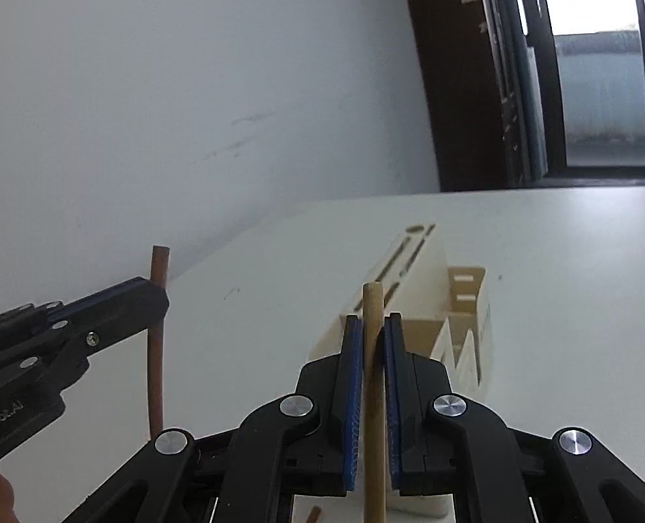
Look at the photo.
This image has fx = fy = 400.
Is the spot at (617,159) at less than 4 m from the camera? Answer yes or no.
yes
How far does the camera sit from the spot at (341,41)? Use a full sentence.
Seen from the camera, the spot at (341,41) lies at a depth of 1.40 m.
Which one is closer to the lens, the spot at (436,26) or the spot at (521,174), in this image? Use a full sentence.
Between the spot at (436,26) and the spot at (521,174), the lens is nearest to the spot at (436,26).
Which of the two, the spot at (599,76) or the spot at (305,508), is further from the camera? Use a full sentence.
Out of the spot at (599,76) and the spot at (305,508), the one further from the camera is the spot at (599,76).
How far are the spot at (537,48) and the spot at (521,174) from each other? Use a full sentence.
The spot at (537,48) and the spot at (521,174) are 1.05 m apart.
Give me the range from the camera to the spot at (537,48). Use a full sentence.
The distance from the camera to the spot at (537,48) comes out to 2.36 m.
